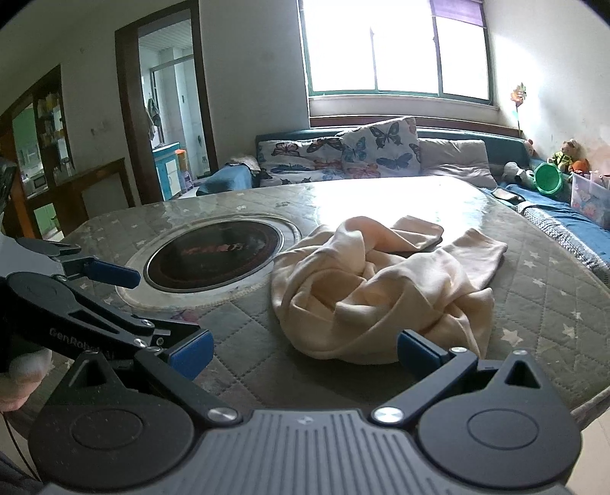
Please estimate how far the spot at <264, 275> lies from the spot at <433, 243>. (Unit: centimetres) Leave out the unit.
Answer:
25.3
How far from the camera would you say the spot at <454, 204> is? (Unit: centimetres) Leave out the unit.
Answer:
53.7
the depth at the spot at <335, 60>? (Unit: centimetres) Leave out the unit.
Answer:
231.6
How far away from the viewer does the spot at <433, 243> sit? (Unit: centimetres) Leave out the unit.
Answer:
39.7
